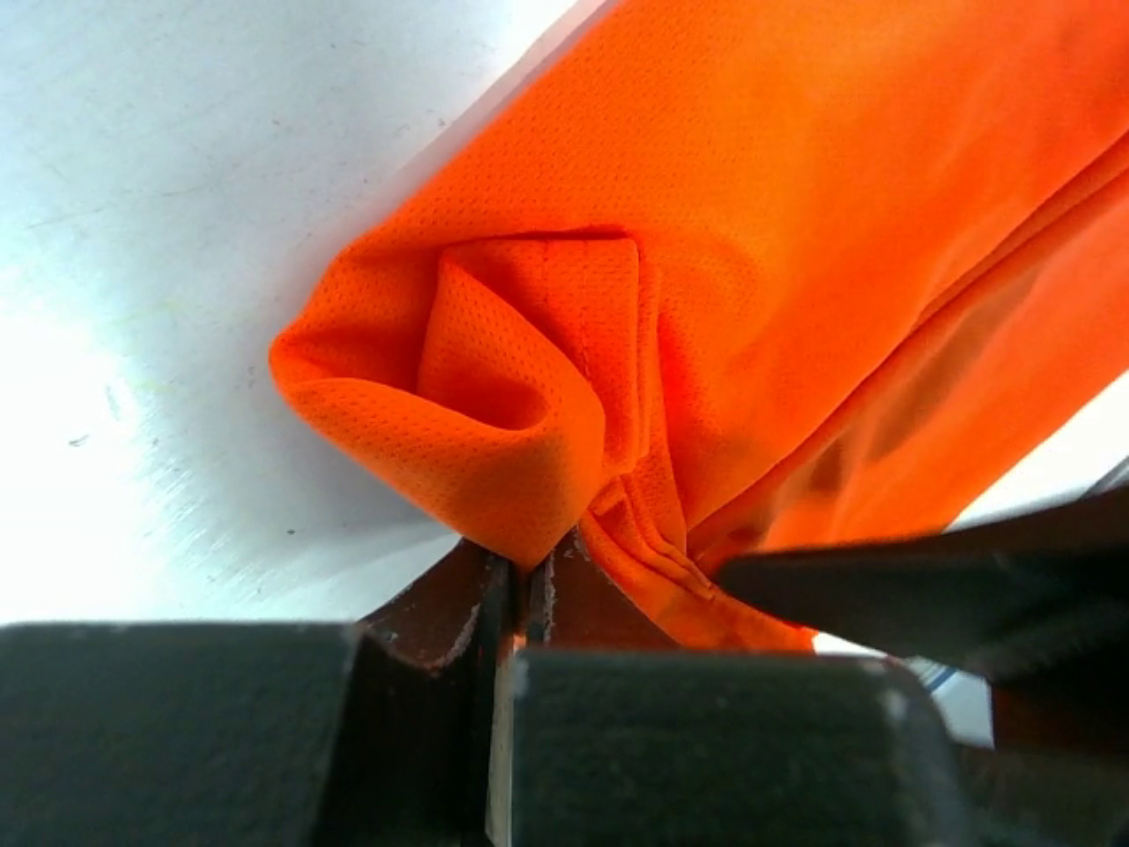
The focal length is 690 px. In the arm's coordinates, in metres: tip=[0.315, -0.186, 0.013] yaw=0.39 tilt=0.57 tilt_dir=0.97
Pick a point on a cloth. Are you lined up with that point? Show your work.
Cloth: pixel (773, 272)
Spot straight below the gripper: (532, 507)
Offset right in the picture ≈ 0.054 m
Offset up in the picture ≈ 0.046 m
Picture right, in the arm's axes = (cos(yaw), sin(yaw)) = (cos(0.39), sin(0.39)) = (0.925, 0.380)
Picture up, in the arm's axes = (-sin(yaw), cos(yaw)) = (-0.380, 0.925)
Move = offset right × picture right + offset up × picture up = 0.054 × (0.925, 0.380) + 0.046 × (-0.380, 0.925) = (0.032, 0.063) m
New position = tip + move = (0.315, -0.186) + (0.032, 0.063) = (0.347, -0.123) m
Distance to move = √(0.032² + 0.063²) = 0.071 m
Lined up (within 0.02 m)? 0.071 ≥ 0.02, so no
